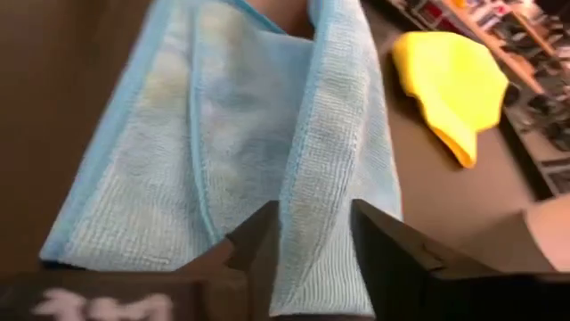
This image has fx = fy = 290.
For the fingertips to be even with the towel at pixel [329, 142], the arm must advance 39 millimeters.
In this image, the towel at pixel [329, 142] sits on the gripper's right.
